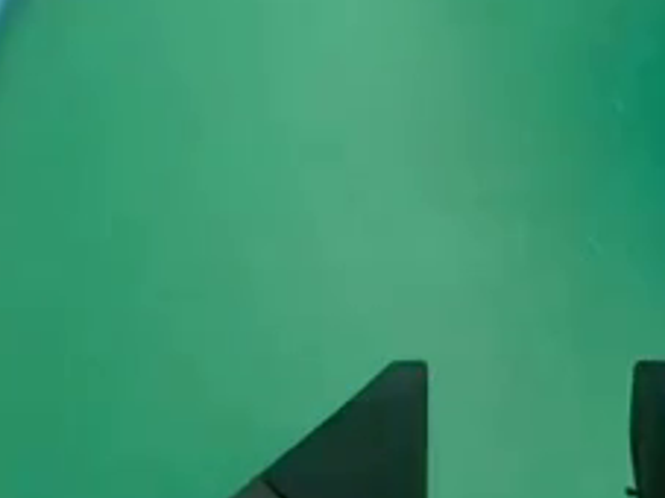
Operator: Depth reading at the spot at pixel (x=496, y=194)? [inches] Leave out the unit.
Robot: 8.7
Operator: does the spot at pixel (x=309, y=112) exceed 5 inches in distance from the camera
Answer yes or no.
Robot: yes
Operator: Estimate depth: the spot at pixel (x=124, y=215). [inches] Leave out the unit.
Robot: 8.5
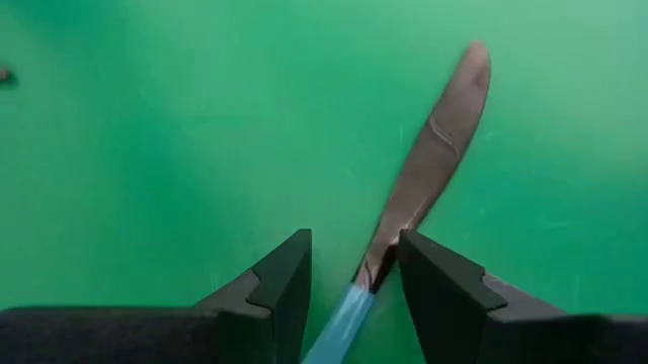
Operator: Depth reading at the spot at pixel (x=390, y=244)? [inches] Leave out the unit.
Robot: 4.2
Operator: does the spot at pixel (x=237, y=292) exceed 6 inches in distance from the camera
Answer yes or no.
Robot: no
Operator: Estimate depth: the spot at pixel (x=451, y=178). [inches] Leave out the unit.
Robot: 4.6
